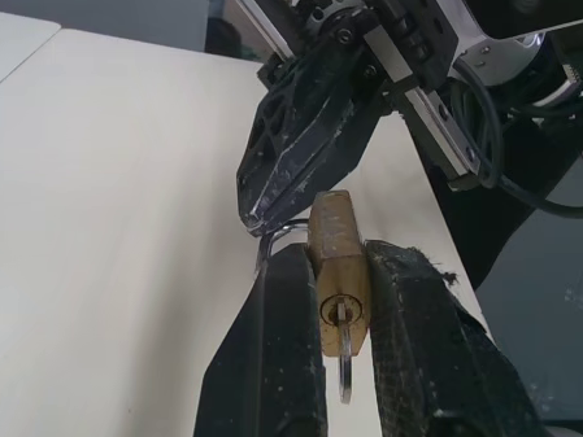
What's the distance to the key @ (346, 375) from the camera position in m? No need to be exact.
0.10
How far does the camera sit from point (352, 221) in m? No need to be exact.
0.11
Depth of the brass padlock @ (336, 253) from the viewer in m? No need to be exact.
0.09
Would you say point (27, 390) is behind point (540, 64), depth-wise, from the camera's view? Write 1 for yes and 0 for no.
0
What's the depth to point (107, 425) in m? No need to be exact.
0.22
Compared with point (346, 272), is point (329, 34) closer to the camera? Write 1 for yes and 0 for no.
0
